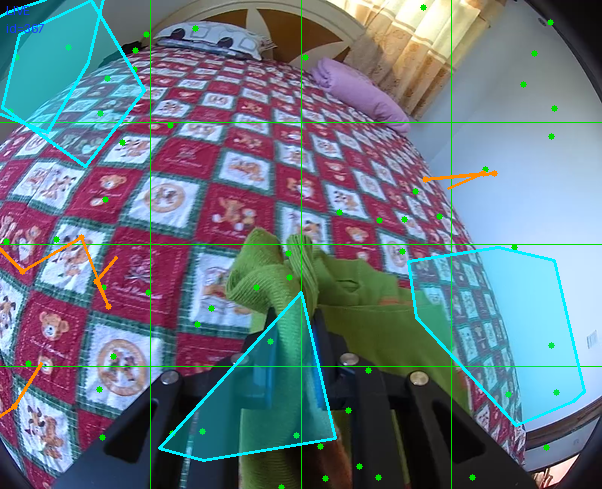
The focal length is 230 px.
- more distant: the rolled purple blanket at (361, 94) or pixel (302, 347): rolled purple blanket at (361, 94)
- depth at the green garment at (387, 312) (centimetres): 27.0
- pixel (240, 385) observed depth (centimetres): 6.7
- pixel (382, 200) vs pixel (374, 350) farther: pixel (382, 200)
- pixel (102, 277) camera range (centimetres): 16.7
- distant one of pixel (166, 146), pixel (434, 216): pixel (434, 216)
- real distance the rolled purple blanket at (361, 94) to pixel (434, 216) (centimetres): 72.4
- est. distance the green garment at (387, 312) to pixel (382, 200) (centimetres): 29.4
